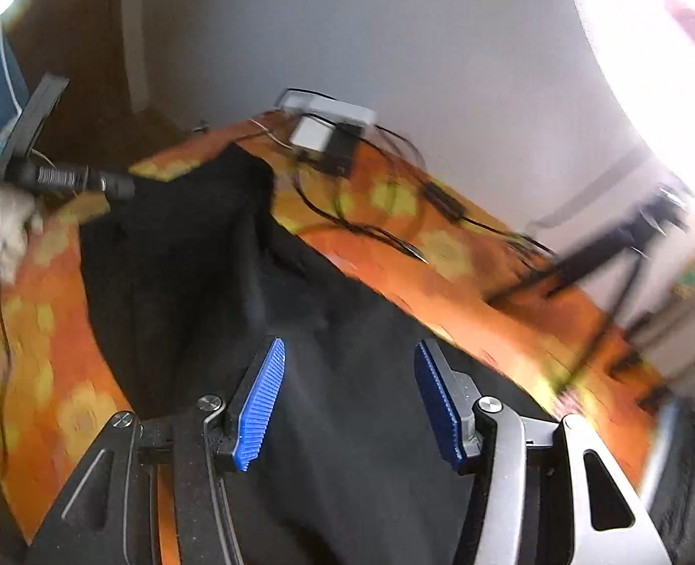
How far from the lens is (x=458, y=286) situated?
29.4 cm

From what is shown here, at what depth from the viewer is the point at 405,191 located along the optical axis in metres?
0.37

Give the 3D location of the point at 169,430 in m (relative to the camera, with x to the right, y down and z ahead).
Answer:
(-0.046, 0.040, 0.065)

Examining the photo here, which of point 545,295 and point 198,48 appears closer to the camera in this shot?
point 545,295

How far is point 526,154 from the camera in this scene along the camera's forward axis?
27.8 centimetres

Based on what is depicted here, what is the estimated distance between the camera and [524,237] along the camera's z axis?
34.2 cm

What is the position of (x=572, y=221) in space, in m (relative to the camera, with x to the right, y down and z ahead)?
(0.263, -0.067, 0.285)

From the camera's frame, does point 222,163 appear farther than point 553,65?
Yes

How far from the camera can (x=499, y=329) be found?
10.66 inches

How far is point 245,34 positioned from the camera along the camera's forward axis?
0.43 metres

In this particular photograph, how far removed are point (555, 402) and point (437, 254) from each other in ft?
0.64

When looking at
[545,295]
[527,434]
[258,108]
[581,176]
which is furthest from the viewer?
[258,108]

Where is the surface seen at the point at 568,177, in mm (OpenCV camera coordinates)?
(241, -111, 257)

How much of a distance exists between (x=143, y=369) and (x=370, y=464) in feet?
0.54

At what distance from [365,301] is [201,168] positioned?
25.3cm

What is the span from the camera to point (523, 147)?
0.902 feet

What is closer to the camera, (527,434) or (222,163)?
(527,434)

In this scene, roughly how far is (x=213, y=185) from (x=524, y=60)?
0.36m

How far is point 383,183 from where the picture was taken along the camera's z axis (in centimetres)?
37.1

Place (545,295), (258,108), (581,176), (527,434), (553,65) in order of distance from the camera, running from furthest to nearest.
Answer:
(258,108) → (545,295) → (581,176) → (553,65) → (527,434)

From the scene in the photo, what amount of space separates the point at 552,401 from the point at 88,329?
1.366 feet

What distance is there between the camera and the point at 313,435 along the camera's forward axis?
0.16m

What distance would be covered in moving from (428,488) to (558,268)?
197mm
